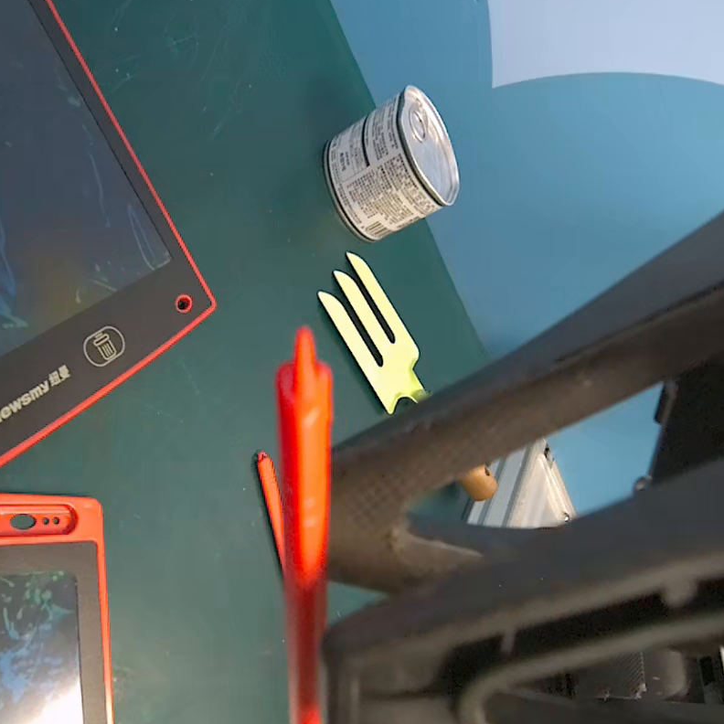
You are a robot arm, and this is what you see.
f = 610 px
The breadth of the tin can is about nine centimetres.
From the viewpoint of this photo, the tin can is thirty-eight centimetres away.
